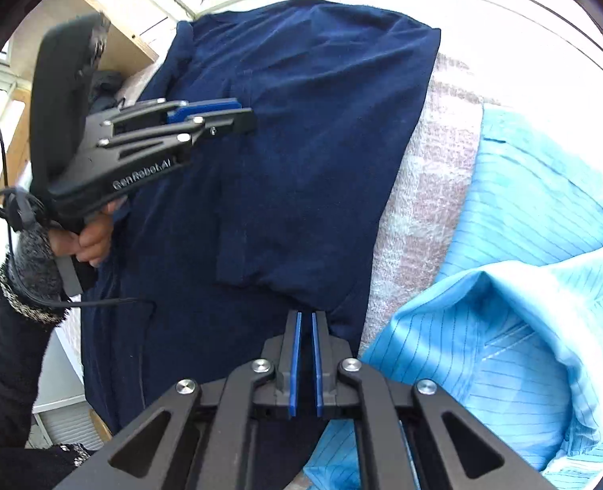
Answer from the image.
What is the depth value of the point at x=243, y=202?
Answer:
15.7 cm
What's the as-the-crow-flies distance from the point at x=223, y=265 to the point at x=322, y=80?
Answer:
14.8 cm
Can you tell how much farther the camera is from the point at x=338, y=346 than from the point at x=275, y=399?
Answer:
2.8 cm
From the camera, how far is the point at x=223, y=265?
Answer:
15.9 cm
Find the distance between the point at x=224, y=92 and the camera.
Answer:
18.0 cm
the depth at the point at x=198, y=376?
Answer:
16.4 cm
